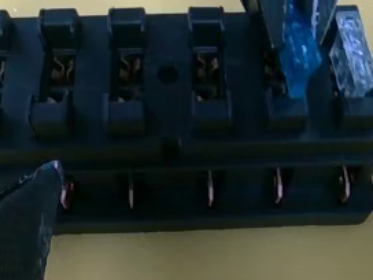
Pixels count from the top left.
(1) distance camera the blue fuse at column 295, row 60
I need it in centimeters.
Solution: 10 centimeters
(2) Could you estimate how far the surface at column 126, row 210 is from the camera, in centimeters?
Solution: 12 centimeters
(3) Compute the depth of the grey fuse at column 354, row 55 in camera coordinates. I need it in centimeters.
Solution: 10 centimeters
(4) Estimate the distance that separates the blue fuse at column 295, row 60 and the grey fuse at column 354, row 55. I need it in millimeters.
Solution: 16 millimeters
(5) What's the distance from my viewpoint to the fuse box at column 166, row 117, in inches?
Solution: 4 inches
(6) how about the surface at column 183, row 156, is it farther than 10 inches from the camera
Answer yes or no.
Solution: no
